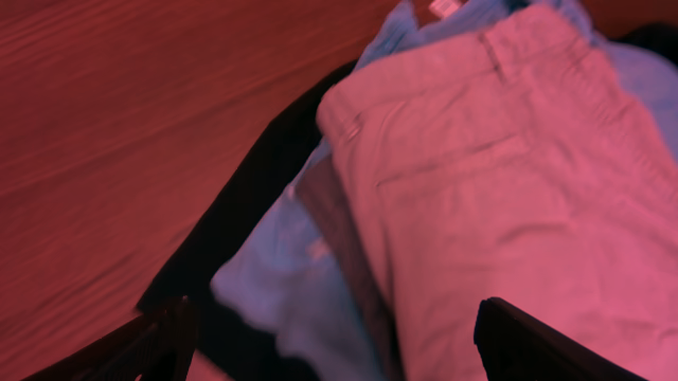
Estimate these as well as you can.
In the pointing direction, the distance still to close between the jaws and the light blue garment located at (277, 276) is 5 in.
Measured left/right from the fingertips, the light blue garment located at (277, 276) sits 2 in to the left.
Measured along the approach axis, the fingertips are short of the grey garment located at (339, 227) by 6 in.
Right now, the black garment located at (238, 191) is 8 in from the gripper tips.
